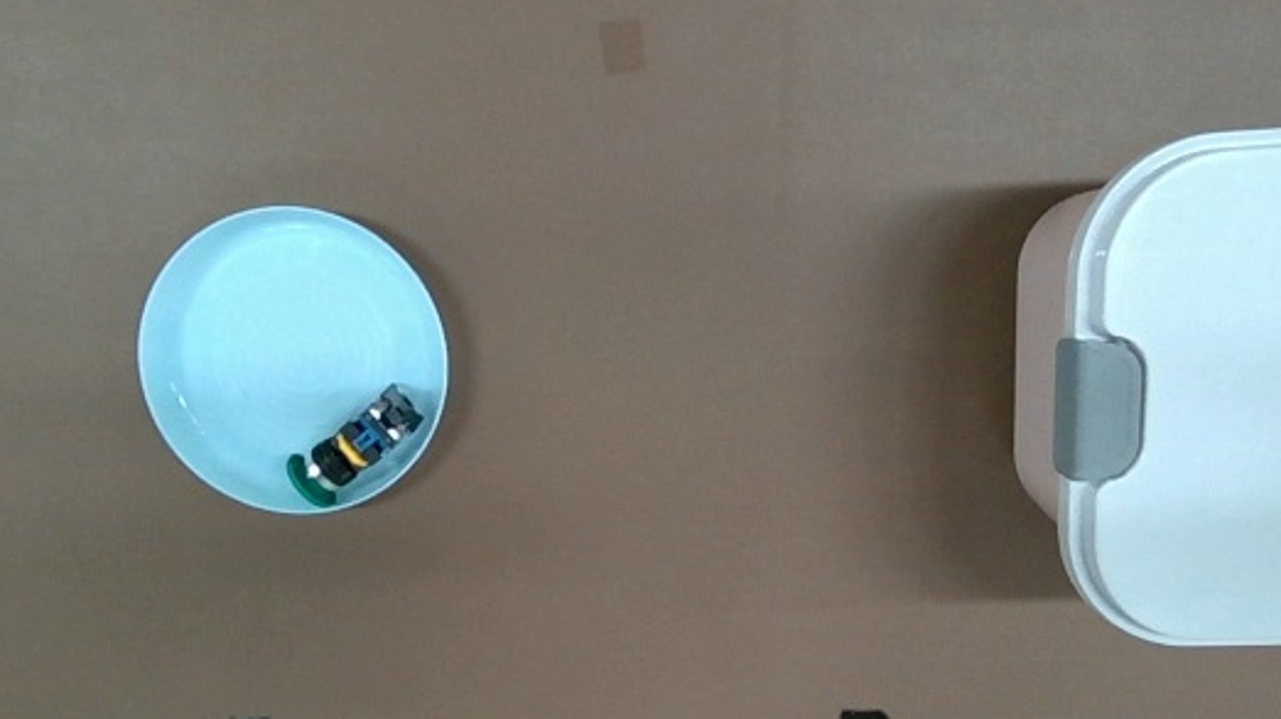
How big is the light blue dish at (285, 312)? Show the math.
Physical span ≈ 18.6 cm
Edge pixels: (183, 249), (407, 473)
Span in pixels = √((407 - 183)² + (473 - 249)²) = 317 px
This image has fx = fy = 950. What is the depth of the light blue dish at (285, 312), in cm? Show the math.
Distance = focal length × physical span / span in pixels = 950 × 18.6 / 317 = 55.7 cm
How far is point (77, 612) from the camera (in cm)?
60.6
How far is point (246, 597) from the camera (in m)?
0.602
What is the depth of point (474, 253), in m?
0.565
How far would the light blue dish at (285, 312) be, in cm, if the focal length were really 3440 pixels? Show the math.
Distance = focal length × physical span / span in pixels = 3440 × 18.6 / 317 = 201.8 cm
